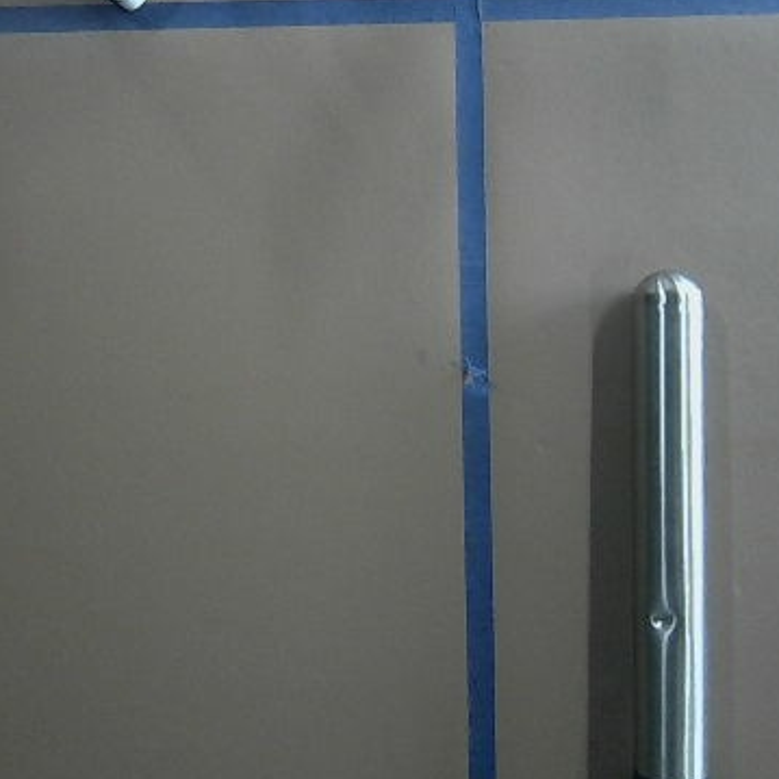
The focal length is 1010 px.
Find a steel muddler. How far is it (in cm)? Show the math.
Pixel: (671, 547)
Opposite edges: (636, 538), (704, 538)
Size in pixels = 704 − 636 = 68 px
Physical size ≈ 2.3 cm
Distance = focal length × physical size / size in pixels = 1010 × 2.3 / 68 = 34.2 cm
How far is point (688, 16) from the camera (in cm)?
36.5
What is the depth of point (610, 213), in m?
0.364
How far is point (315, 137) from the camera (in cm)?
36.6
